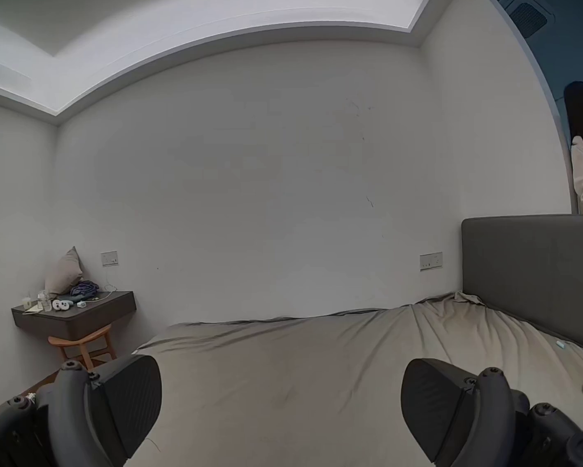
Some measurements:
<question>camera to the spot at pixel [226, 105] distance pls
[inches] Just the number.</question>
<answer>52.1</answer>
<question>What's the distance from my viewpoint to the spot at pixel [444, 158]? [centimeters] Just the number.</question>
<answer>129.8</answer>
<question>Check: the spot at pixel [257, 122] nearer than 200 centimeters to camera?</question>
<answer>yes</answer>
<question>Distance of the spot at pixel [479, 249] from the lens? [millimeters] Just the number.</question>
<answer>1101</answer>
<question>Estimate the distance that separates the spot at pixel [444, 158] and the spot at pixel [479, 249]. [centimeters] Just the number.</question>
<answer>62.6</answer>
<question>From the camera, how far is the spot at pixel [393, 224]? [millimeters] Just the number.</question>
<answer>1318</answer>
